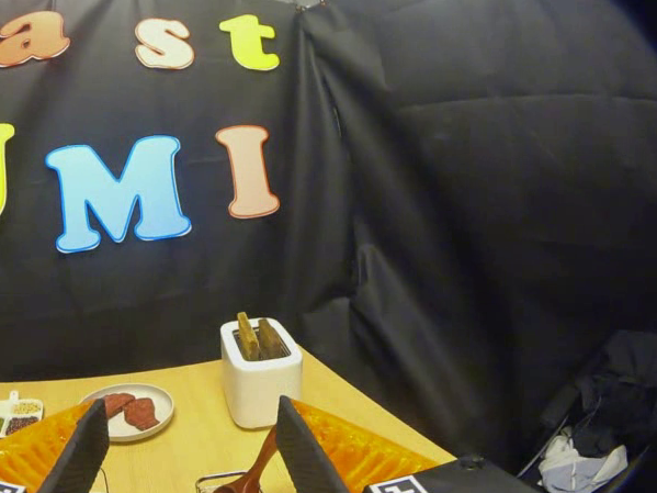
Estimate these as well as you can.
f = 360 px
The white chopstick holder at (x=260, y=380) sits 53.6 cm from the camera.
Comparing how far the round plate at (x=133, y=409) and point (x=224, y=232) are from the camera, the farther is point (x=224, y=232).
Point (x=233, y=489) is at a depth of 30.9 cm.
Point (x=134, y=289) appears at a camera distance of 81.6 cm.
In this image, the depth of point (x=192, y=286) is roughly 91.9 cm.
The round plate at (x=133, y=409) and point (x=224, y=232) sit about 60.5 cm from each other.
